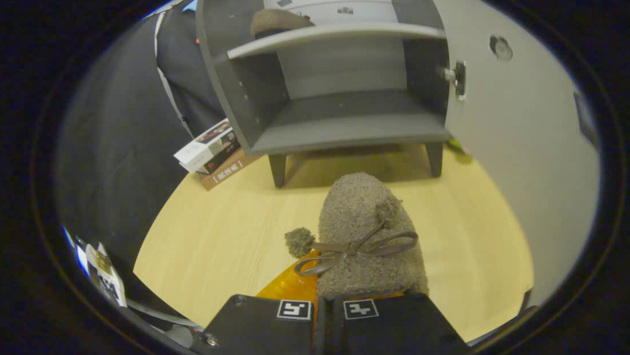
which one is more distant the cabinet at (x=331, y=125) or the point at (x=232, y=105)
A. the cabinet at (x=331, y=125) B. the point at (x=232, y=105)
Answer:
A. the cabinet at (x=331, y=125)
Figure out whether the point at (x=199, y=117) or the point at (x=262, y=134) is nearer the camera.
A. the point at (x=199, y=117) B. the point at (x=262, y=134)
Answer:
B. the point at (x=262, y=134)
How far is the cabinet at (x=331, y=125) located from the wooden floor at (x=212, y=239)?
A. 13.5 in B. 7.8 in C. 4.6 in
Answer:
A. 13.5 in
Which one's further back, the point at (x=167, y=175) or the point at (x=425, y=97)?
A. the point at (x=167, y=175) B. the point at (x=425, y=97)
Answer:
A. the point at (x=167, y=175)
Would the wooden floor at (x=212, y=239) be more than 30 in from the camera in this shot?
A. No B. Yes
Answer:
A. No
